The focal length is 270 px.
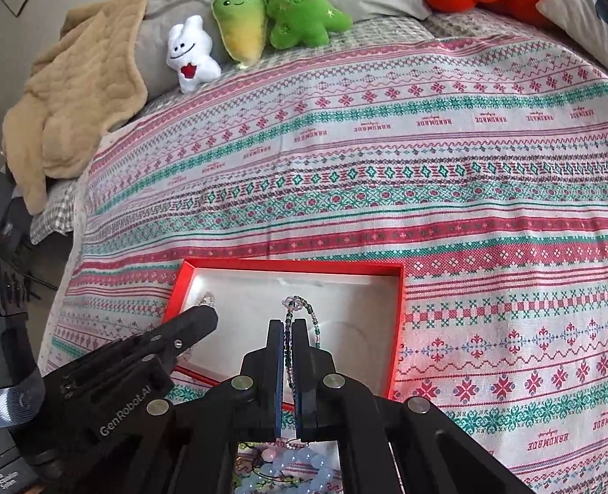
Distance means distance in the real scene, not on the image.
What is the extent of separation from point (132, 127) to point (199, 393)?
55.3 cm

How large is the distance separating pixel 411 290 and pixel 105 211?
576mm

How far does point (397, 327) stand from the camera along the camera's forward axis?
14.0 centimetres

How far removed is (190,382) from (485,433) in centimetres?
25.7

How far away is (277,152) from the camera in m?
0.314

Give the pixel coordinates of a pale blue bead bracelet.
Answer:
(292, 483)

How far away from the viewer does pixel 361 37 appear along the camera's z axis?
0.407m

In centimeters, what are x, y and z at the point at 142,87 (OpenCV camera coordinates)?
(-44.8, -46.3, 57.9)

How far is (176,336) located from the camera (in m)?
0.154

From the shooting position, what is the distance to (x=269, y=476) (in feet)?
0.516

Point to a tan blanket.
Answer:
[75, 92]

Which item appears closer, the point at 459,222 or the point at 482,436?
the point at 482,436

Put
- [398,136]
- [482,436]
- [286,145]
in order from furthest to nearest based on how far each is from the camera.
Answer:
[286,145], [398,136], [482,436]

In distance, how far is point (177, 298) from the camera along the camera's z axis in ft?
0.710

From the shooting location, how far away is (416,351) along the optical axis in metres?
0.178

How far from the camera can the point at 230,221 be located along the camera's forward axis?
0.290 metres

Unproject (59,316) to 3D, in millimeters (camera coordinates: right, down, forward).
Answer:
(-488, 133, 368)

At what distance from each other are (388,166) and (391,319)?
0.161 m
